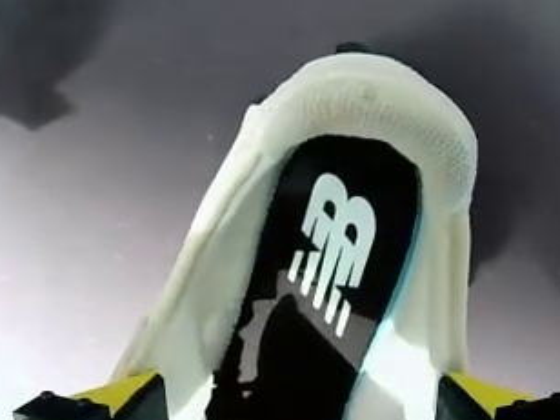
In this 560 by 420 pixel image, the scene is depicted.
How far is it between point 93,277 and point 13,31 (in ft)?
0.546

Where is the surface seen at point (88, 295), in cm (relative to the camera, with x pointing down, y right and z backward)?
(4.5, -10.7, -19.0)

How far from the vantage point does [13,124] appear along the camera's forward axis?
0.607ft

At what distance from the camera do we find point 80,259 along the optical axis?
18.9cm

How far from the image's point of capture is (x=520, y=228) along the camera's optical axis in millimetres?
182

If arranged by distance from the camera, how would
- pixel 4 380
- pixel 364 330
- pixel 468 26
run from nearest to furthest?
1. pixel 364 330
2. pixel 468 26
3. pixel 4 380

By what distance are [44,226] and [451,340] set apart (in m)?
0.208

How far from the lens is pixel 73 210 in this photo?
187 millimetres

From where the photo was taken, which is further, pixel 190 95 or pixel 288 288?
pixel 190 95

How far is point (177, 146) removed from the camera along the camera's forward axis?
0.184 m

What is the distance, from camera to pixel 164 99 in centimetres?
18.2

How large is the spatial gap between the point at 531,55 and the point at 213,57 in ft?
0.585

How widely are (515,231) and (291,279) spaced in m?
0.129

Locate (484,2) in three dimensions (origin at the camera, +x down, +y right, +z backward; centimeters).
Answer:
(-12.2, 11.4, -17.4)

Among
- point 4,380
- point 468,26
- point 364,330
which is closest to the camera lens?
point 364,330

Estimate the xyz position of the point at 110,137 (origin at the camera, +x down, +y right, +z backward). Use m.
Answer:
(-0.039, -0.089, -0.184)

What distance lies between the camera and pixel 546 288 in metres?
0.183

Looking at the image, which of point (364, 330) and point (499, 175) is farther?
point (499, 175)

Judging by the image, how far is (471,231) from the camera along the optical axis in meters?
0.183

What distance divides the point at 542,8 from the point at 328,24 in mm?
140

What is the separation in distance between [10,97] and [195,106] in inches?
4.90

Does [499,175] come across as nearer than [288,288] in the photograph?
No

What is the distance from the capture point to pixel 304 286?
15.3 cm
